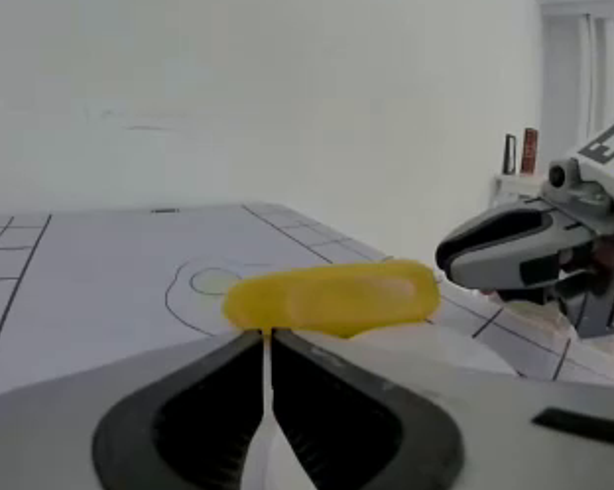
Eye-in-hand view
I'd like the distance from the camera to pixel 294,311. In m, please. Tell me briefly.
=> Maybe 0.189 m.
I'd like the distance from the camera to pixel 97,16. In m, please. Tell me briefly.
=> Maybe 0.258 m.
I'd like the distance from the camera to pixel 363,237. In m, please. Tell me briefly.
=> Maybe 0.750 m.
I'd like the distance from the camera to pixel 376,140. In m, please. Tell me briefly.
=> Maybe 0.665 m.
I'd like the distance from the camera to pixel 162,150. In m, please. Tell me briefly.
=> Maybe 0.389 m.
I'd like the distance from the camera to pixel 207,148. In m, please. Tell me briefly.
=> Maybe 0.432 m.
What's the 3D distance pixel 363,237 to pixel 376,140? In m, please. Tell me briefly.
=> About 0.239 m, straight-line.
